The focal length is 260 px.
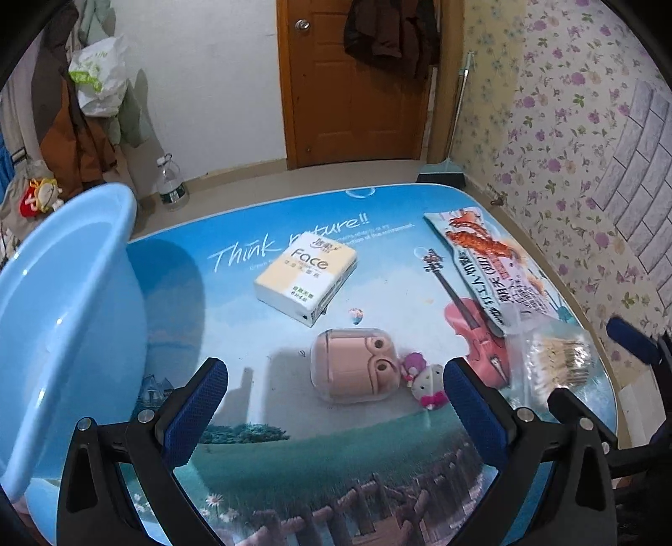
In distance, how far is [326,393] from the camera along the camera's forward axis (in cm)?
12.2

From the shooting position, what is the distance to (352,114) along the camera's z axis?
125.0cm

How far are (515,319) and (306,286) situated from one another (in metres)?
0.149

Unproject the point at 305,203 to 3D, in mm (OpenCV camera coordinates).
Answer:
(-32, -86, 265)

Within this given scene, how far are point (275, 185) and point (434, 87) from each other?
1.151 metres

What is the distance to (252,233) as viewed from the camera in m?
0.232

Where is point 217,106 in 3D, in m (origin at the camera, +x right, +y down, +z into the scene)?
(-0.620, -0.937, 1.019)

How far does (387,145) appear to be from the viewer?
146.3 centimetres

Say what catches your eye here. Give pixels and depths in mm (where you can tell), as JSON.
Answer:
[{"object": "table", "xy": [269, 445], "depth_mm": 117}, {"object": "small hello kitty charm", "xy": [426, 384], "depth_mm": 126}, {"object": "light blue basin", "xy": [63, 319]}, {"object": "pink case", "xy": [355, 366], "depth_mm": 125}, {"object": "tissue pack", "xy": [307, 279], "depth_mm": 165}]

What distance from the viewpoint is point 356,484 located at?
0.103 m

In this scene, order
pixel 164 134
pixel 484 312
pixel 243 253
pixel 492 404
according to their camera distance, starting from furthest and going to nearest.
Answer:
pixel 164 134 > pixel 243 253 > pixel 484 312 > pixel 492 404

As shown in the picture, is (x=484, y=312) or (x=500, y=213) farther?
(x=500, y=213)

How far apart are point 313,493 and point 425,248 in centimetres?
20.4

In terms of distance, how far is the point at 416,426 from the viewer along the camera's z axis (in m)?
0.124

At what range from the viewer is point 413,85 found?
3.758 ft

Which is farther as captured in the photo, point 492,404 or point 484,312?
point 484,312

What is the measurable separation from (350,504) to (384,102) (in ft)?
5.418

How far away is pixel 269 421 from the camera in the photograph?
0.414ft
